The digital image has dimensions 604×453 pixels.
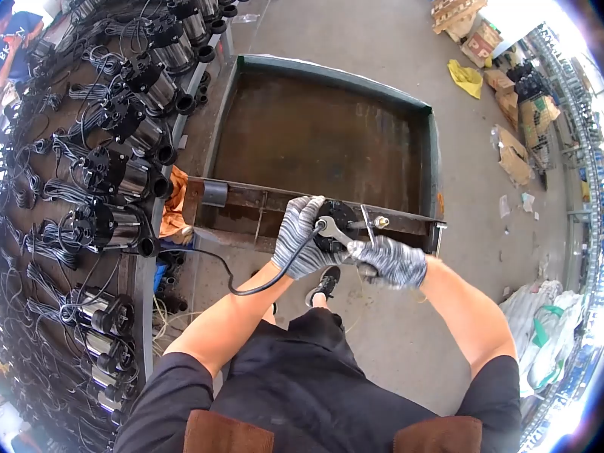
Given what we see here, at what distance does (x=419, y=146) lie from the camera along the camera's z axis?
740 mm

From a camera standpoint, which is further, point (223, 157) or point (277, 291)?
point (223, 157)

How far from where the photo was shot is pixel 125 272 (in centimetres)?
50.1

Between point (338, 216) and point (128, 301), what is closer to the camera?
point (338, 216)

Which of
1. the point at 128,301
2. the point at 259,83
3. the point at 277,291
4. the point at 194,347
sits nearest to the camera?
the point at 194,347

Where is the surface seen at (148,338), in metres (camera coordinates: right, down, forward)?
(-0.444, 0.339, 0.517)

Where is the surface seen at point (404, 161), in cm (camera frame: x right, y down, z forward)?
(38.1, -23.5, 77.2)

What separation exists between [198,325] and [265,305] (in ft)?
0.40

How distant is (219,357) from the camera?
1.022 ft

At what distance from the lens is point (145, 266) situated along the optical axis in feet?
1.66

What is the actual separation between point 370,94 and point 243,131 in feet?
1.57

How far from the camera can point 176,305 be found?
1.21 m

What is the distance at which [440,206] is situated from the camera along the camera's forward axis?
0.66 meters

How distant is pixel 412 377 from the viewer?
142.5cm

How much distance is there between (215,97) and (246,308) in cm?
55.5

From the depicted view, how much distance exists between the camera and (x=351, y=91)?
28.56 inches

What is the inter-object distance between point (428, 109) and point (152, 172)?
92.6cm

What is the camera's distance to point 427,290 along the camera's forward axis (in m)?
0.33

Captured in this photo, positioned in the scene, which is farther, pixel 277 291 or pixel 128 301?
pixel 128 301

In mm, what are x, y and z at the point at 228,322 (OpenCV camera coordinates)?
(-114, 155, 337)

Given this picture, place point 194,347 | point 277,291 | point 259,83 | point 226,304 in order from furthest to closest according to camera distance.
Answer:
point 259,83 → point 277,291 → point 226,304 → point 194,347

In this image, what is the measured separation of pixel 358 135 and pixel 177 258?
1162 mm

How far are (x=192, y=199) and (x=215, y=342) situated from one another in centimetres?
36.4
